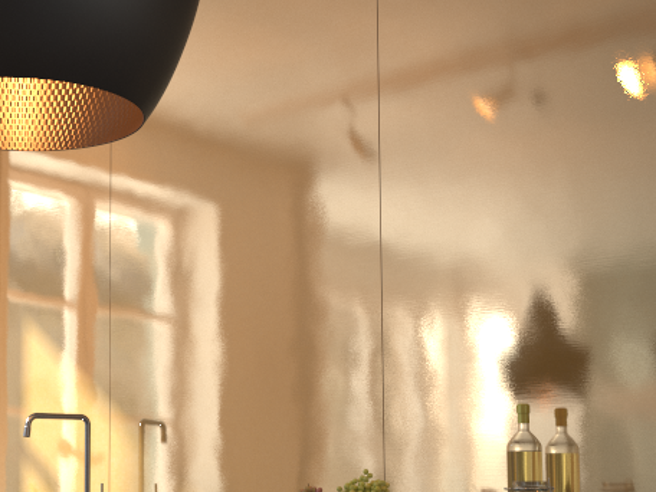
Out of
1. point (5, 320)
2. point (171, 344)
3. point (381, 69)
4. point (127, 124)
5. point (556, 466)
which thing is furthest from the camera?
point (5, 320)

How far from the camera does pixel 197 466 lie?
3.97 metres

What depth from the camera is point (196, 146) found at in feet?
13.7

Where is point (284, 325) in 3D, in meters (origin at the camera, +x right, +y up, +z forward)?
(-0.13, -0.24, 3.86)

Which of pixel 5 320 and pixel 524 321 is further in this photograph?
pixel 5 320

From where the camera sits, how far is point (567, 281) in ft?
11.1

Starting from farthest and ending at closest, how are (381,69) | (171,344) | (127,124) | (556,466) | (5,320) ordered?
(5,320)
(171,344)
(381,69)
(556,466)
(127,124)

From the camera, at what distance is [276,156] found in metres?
3.98

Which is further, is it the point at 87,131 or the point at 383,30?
the point at 383,30

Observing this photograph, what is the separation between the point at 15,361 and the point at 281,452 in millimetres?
1244

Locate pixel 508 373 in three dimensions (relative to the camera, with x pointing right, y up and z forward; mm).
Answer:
(475, -340, 3430)

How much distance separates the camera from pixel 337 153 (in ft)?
12.6

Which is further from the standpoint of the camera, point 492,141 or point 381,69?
point 381,69

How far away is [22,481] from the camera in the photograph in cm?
441

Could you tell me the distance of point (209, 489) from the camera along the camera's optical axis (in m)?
3.93

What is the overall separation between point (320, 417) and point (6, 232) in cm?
158

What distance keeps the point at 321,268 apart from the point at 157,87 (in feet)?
8.05

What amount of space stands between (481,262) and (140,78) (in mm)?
2285

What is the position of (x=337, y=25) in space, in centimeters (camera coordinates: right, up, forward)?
(2, 65, 392)

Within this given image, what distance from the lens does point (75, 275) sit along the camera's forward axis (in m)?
4.40

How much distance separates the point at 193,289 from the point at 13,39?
9.41ft

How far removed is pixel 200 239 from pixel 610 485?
1.54m

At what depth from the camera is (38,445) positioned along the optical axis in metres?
4.39
